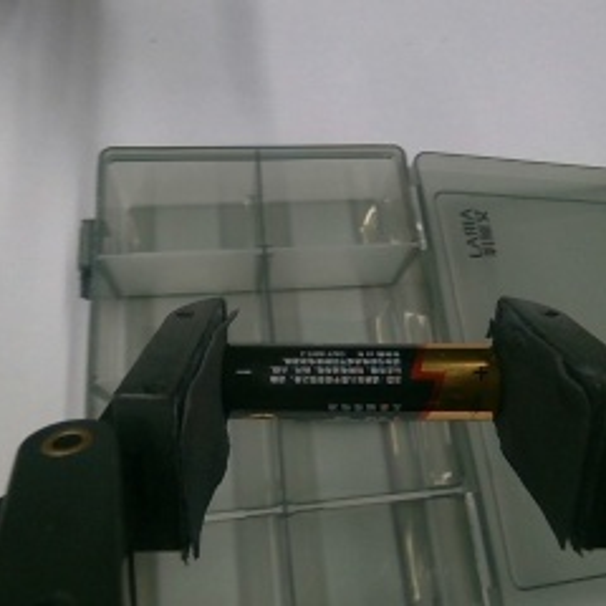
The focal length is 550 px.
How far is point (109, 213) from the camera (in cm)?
23.0
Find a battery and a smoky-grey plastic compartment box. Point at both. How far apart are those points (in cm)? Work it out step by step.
Battery: pixel (289, 382), depth ≈ 8.6 cm
Smoky-grey plastic compartment box: pixel (359, 246), depth ≈ 22.2 cm
Offset across the image ≈ 4.2 cm
Depth offset = 22.2 - 8.6 = 13.6 cm
Straight-line distance = √(offset across the image² + depth offset²) = √(4.2² + 13.6²) = 14.2 cm
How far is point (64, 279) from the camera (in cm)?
24.6
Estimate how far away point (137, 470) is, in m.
0.066
